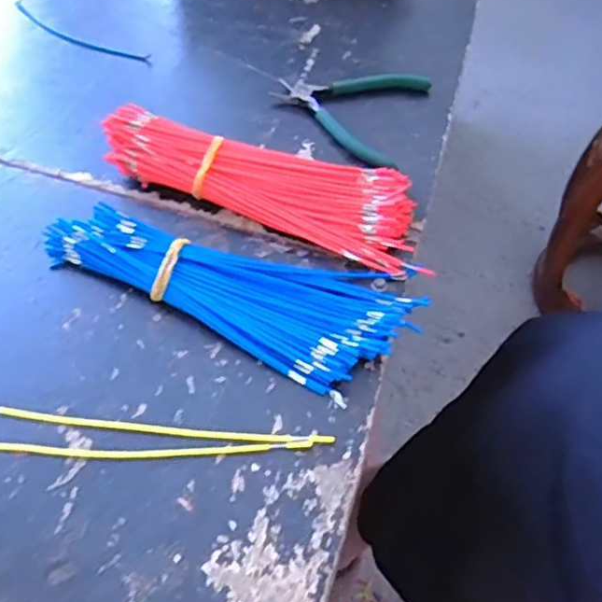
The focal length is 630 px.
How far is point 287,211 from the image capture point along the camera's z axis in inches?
18.73

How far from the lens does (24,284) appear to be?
452 millimetres

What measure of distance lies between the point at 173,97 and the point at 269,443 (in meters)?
0.363

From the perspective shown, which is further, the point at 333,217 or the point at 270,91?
the point at 270,91

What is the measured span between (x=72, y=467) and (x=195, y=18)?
0.497 m

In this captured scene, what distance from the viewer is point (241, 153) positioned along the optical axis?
0.493 metres

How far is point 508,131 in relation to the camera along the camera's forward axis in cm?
138.6

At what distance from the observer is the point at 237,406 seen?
15.95 inches

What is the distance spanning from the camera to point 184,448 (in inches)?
15.25

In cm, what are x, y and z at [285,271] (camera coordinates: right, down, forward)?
(-1.1, -2.2, 45.7)

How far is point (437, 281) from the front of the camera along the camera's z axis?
3.802ft

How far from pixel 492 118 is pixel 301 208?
110.3cm

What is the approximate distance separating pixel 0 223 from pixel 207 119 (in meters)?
0.205

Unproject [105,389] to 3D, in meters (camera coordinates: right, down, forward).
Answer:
(-0.123, 0.055, 0.409)

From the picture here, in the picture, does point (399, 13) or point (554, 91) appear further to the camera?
point (554, 91)

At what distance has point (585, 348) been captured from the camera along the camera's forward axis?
45.9 cm

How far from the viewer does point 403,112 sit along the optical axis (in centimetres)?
59.1

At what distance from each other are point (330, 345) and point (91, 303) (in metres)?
0.171

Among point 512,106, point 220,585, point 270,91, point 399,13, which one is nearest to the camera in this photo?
point 220,585

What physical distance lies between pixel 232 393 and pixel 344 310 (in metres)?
0.094

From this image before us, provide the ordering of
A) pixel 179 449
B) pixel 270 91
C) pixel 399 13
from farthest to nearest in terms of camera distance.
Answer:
pixel 399 13 > pixel 270 91 > pixel 179 449

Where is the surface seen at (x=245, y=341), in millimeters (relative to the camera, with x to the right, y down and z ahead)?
(-36, 26, 422)

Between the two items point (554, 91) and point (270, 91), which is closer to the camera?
point (270, 91)
